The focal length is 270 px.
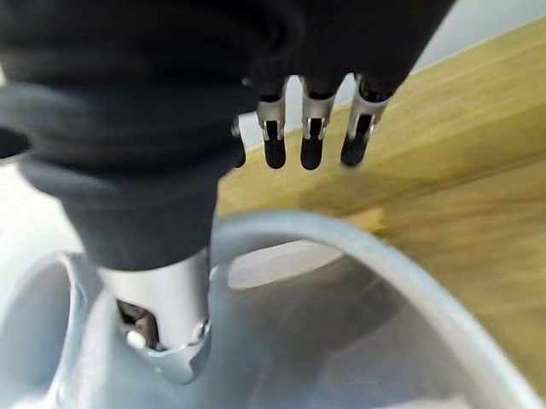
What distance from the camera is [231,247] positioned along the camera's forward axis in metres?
0.121

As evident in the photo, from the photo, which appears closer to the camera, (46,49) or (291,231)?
(46,49)

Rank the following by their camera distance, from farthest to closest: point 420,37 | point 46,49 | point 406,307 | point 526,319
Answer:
point 406,307
point 526,319
point 420,37
point 46,49

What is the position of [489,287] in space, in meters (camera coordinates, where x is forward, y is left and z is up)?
(0.114, -0.097, -0.029)

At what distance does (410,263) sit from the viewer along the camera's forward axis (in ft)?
0.332

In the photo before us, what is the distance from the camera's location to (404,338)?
0.383 ft

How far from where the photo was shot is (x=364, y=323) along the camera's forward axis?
129 mm

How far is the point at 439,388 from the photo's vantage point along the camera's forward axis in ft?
0.325

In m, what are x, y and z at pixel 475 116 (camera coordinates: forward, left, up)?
(0.132, -0.107, 0.051)

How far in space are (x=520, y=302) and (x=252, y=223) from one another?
0.361ft

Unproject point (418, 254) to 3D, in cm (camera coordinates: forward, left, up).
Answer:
(13.9, -8.2, -1.9)

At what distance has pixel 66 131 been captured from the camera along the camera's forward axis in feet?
0.147

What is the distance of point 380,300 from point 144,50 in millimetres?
137

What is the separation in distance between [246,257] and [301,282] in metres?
0.033

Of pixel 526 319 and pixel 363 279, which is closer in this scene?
pixel 526 319

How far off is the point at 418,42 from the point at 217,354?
13.7cm

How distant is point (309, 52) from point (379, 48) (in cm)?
1.7

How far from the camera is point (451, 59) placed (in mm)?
127

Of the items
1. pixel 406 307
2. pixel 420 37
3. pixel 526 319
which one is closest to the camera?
pixel 420 37

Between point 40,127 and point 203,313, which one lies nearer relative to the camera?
point 40,127

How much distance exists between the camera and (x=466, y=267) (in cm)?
12.5

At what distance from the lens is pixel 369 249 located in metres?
0.107

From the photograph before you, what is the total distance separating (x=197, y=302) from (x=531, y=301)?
0.126 meters
